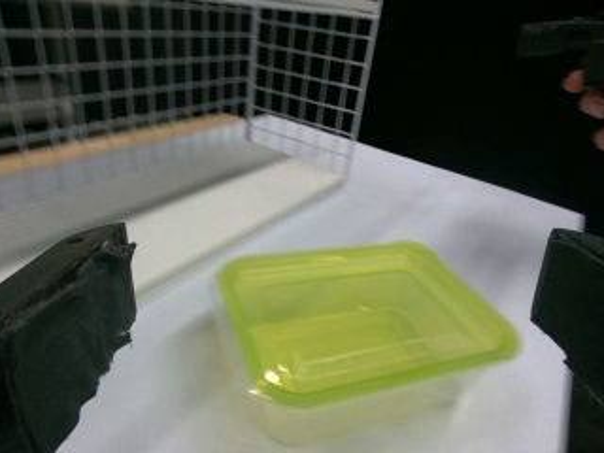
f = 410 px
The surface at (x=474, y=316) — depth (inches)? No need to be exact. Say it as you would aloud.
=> Ten inches
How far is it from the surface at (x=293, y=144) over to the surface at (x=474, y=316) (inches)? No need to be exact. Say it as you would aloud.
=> Fifteen inches
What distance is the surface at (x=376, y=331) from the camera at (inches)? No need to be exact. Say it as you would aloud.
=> Eleven inches
